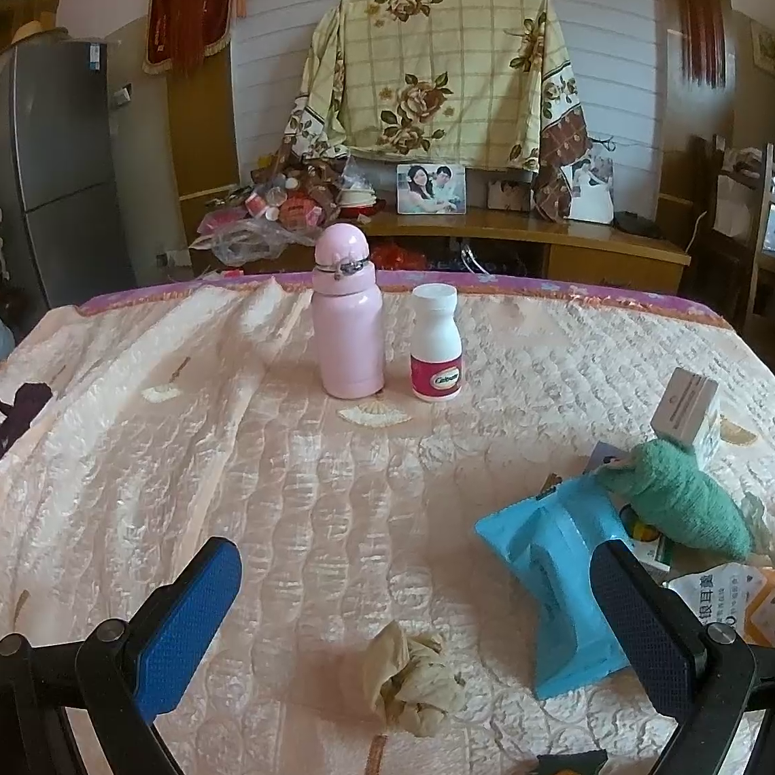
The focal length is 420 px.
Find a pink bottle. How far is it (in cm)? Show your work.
Pixel: (347, 303)
Endpoints: (312, 313), (381, 308)
Size in pixels = sqrt((381 - 312)^2 + (313 - 308)^2) = 69 px
Physical size ≈ 6.2 cm
Distance from the camera = focal length * physical size / size in pixels = 420 * 6.2 / 69 = 37.7 cm
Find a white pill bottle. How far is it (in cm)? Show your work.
Pixel: (434, 340)
Endpoints: (436, 283), (436, 400)
Size in pixels = 400 - 283 = 117 px
Physical size ≈ 10.8 cm
Distance from the camera = focal length * physical size / size in pixels = 420 * 10.8 / 117 = 38.8 cm
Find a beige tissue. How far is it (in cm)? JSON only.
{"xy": [412, 689], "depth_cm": 16.6}
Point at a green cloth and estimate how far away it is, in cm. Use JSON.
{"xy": [665, 484], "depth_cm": 21.2}
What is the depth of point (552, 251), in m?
1.249
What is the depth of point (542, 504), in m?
0.241
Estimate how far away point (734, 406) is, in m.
0.394
